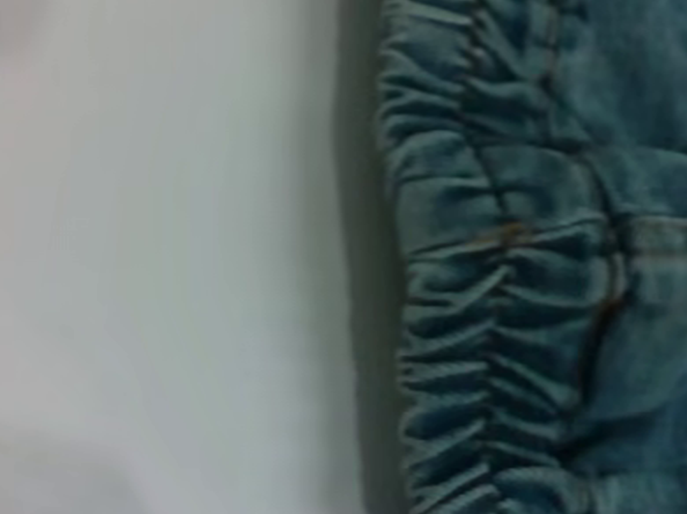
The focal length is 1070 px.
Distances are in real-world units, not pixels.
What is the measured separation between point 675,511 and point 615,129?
0.092m

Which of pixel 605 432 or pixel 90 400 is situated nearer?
pixel 90 400

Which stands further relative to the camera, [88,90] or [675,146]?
[675,146]

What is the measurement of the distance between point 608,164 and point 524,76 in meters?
0.028

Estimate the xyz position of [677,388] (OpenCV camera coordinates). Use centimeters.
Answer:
(8.0, 3.2, 25.8)

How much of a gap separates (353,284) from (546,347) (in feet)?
0.143

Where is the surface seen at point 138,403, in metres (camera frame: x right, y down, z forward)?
(-0.038, 0.027, 0.196)

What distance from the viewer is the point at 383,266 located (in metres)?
0.236

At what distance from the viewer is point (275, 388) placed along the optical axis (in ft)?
0.704

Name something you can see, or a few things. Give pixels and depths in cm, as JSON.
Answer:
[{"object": "gathered waist", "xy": [485, 326], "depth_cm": 22.2}]

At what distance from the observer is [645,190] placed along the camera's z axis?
24.3cm

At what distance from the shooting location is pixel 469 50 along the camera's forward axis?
239 millimetres

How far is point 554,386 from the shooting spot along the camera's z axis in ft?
0.761

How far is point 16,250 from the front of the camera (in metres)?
0.186

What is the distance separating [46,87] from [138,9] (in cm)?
2.6

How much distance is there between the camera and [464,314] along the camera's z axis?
0.219m

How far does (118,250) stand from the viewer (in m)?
0.198
